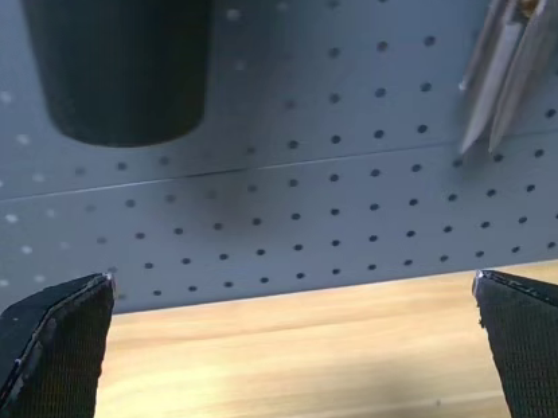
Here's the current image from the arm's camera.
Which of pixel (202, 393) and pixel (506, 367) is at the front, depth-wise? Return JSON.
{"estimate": "pixel (506, 367)"}

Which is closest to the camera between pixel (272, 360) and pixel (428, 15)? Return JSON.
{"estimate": "pixel (428, 15)"}

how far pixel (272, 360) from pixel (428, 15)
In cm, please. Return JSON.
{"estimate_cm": 20.0}

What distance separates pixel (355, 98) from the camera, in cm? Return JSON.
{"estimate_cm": 28.4}

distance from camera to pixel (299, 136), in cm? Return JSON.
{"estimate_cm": 29.5}

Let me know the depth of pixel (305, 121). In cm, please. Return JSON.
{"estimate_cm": 29.0}

